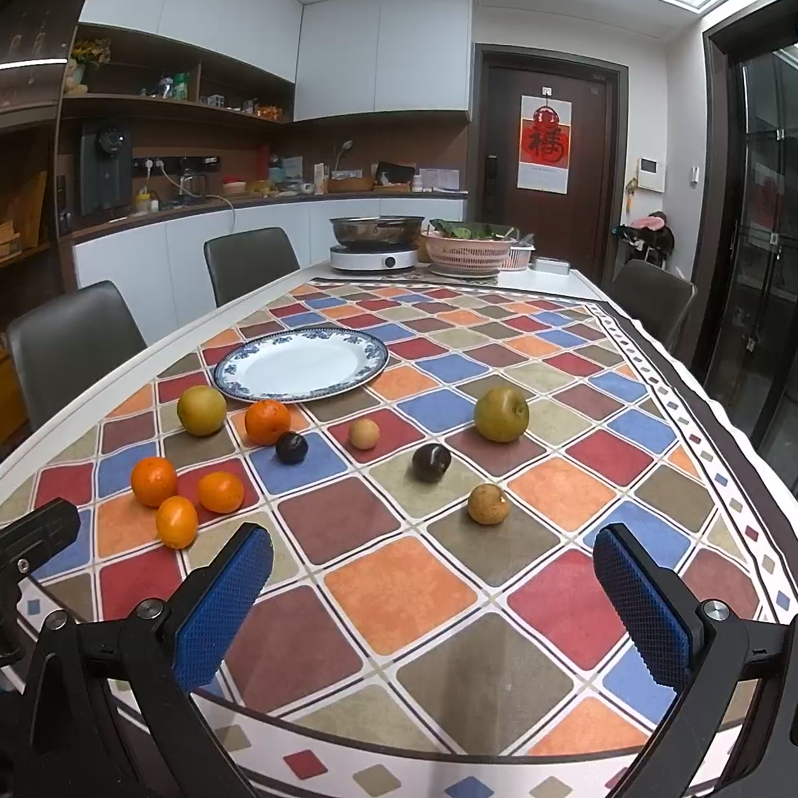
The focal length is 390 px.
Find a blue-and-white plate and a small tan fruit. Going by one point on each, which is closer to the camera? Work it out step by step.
Blue-and-white plate: pixel (305, 364), depth ≈ 47.0 cm
Small tan fruit: pixel (489, 506), depth ≈ 24.9 cm
Comparison: 24.9 < 47.0
Answer: small tan fruit
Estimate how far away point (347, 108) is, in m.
1.672
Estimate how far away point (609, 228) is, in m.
2.108
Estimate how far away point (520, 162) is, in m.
2.118
